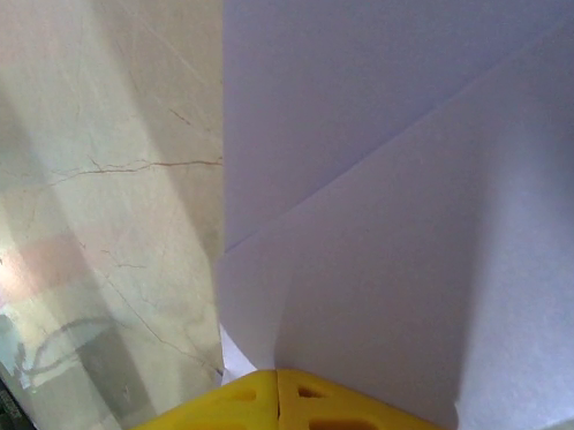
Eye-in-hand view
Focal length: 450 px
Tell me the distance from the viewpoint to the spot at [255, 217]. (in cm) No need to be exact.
~8cm.
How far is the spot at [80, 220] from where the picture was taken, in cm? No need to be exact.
~14cm.
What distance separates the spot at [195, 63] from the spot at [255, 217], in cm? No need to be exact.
~3cm.
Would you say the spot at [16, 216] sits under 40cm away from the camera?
Yes.
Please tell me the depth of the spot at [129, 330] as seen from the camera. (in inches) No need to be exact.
~6in.
